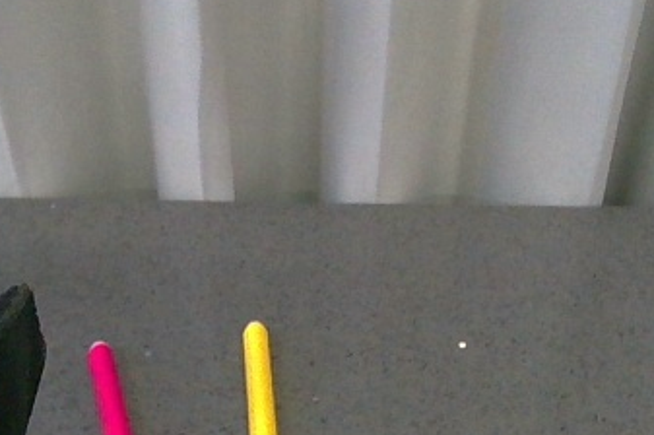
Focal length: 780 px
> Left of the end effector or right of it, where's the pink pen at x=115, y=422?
The pink pen at x=115, y=422? left.
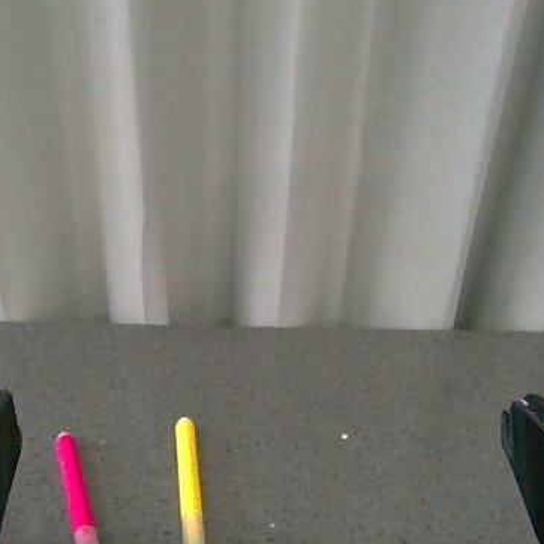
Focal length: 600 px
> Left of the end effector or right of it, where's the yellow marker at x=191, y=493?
The yellow marker at x=191, y=493? left.
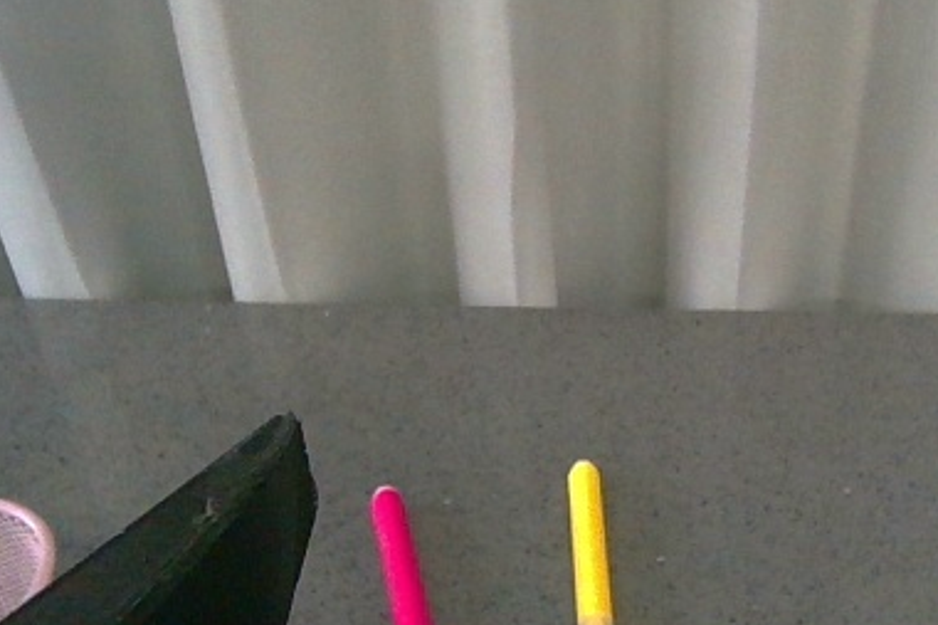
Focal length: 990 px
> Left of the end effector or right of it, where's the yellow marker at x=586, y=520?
The yellow marker at x=586, y=520? left.
